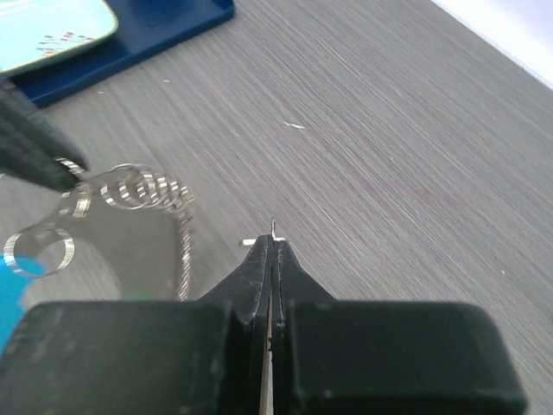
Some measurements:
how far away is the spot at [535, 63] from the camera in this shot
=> 455 mm
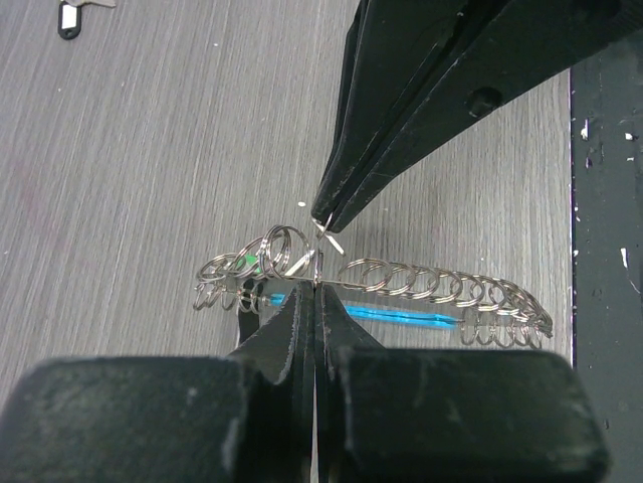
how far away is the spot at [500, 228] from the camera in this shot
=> 274 mm
